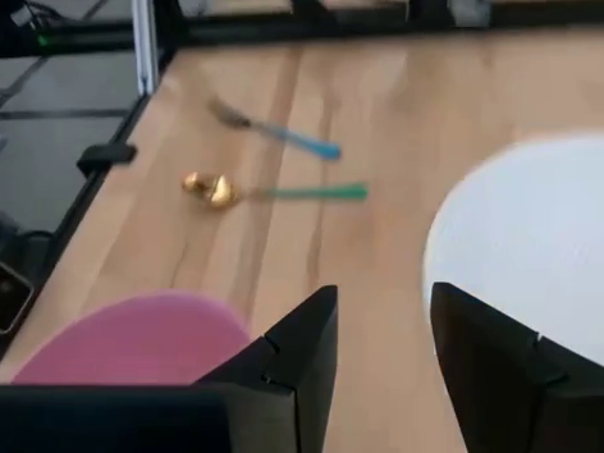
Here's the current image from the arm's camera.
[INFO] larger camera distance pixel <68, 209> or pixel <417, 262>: pixel <68, 209>
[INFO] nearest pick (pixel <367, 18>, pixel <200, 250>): pixel <200, 250>
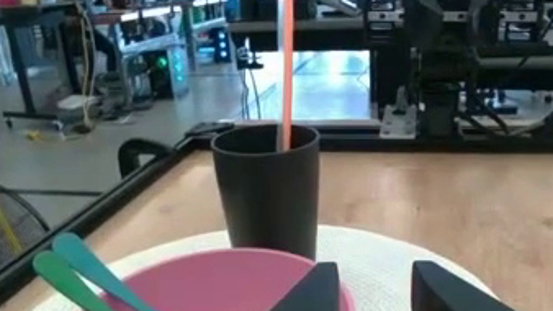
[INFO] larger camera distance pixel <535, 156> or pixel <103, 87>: pixel <103, 87>
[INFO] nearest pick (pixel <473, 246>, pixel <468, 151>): pixel <473, 246>
